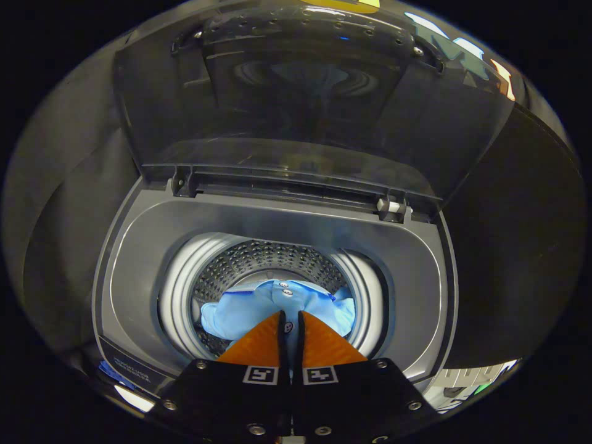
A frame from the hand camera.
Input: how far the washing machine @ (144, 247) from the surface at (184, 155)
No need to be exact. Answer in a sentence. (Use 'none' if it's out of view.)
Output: The vector from the washing machine @ (144, 247) to the surface at (184, 155) has a length of 12 centimetres.
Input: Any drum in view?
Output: yes
